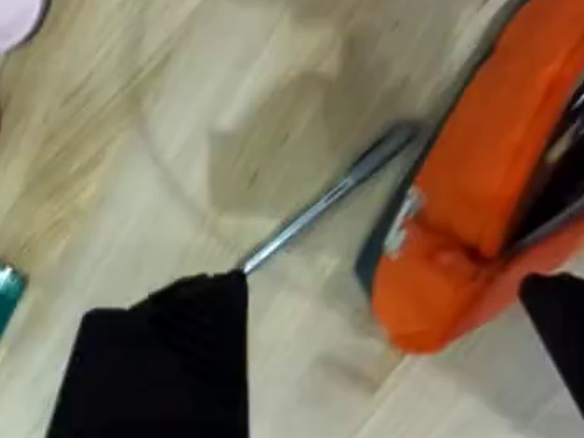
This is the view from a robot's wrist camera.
The bag at pixel column 517, row 153 sits 267 millimetres from the camera.
From where the picture was taken, the point at column 216, row 86 is about 365 millimetres away.
The photo places the point at column 487, row 405 at a depth of 398 millimetres.
The point at column 527, row 168 and the bag at pixel column 517, row 153 are 8 millimetres apart.
Of the pair the point at column 527, row 168 and the point at column 175, row 158, the one farther out is the point at column 175, row 158.
The camera is separated from the point at column 272, row 76 by 360 millimetres.
As the crow flies, the point at column 216, row 86 to the point at column 272, row 76 is 35 millimetres.
The camera sees the point at column 158, row 280 at a depth of 396 millimetres.
